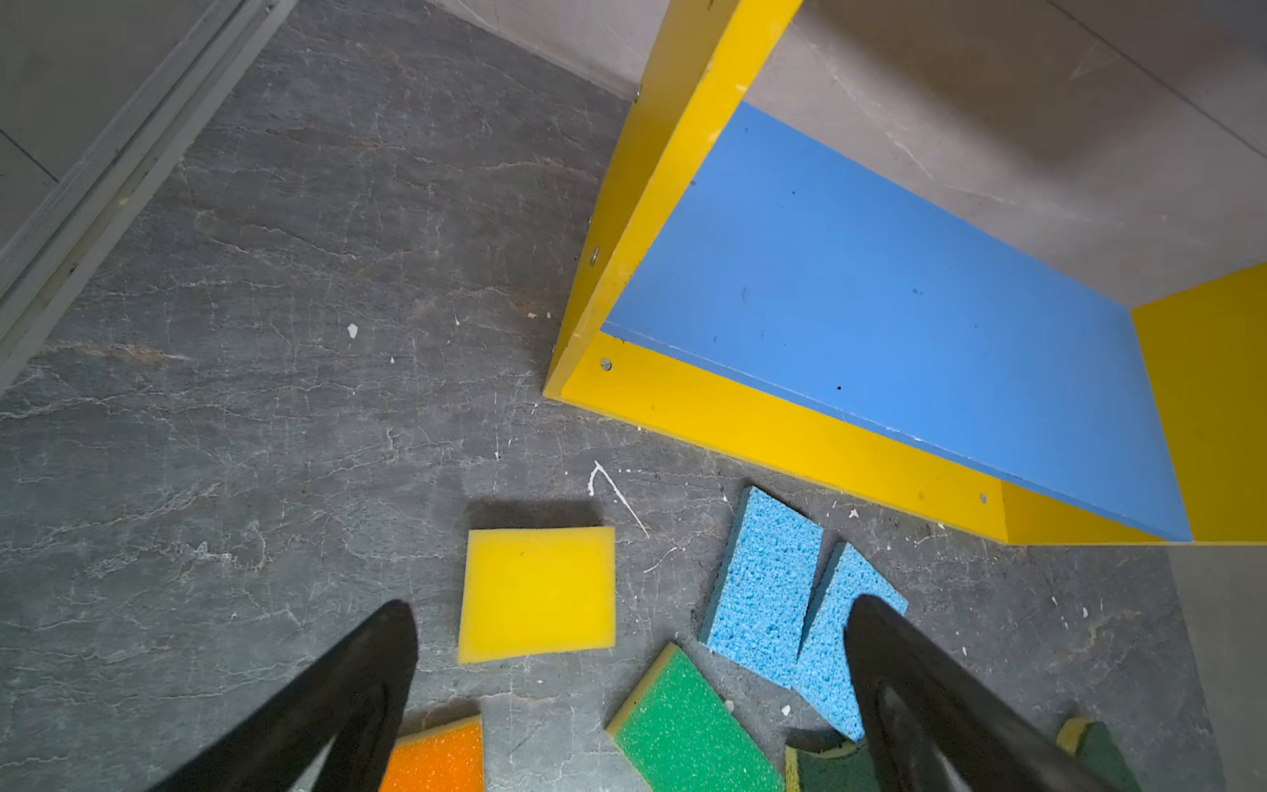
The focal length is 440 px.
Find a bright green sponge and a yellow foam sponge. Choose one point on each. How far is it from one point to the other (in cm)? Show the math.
Bright green sponge: pixel (675, 732), depth ≈ 29.7 cm
Yellow foam sponge: pixel (538, 595), depth ≈ 28.5 cm
Gap across the image ≈ 12.8 cm
Depth gap = 29.7 − 28.5 = 1.2 cm
Straight-line distance = √(gap across the image² + depth gap²) = √(12.8² + 1.2²) = 12.9 cm
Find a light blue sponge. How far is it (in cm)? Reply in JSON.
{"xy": [754, 622], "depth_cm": 34.4}
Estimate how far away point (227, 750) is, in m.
0.058
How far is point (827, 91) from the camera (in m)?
0.473
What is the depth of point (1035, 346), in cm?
35.4
